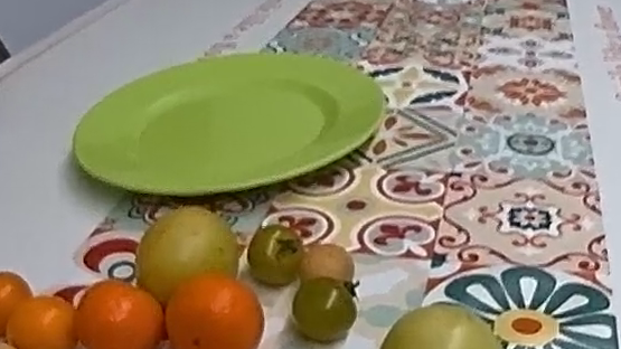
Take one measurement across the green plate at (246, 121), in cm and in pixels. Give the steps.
Actual size ≈ 21.8 cm
Opposite edges: (73, 151), (383, 96)
Size in the image = sqrt((383 - 73)^2 + (151 - 96)^2) = 315 px
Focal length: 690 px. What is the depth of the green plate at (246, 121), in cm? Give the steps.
Distance from the camera = focal length * actual size / size in the image = 690 * 21.8 / 315 = 47.8 cm
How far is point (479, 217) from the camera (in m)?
0.39
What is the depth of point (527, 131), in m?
0.47
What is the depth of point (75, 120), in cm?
52.2
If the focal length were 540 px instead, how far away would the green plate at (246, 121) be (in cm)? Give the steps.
Distance from the camera = focal length * actual size / size in the image = 540 * 21.8 / 315 = 37.4 cm
